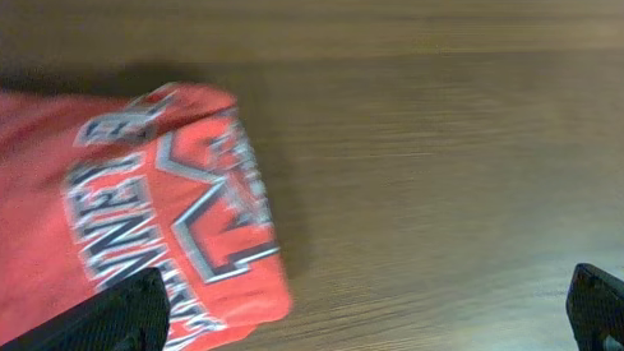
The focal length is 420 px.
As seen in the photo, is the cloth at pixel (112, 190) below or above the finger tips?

above

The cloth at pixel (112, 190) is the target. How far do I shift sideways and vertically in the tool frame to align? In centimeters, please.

17.7 cm left / 8.2 cm down

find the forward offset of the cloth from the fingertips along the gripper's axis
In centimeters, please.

16.7 cm

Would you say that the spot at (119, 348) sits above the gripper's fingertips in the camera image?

no

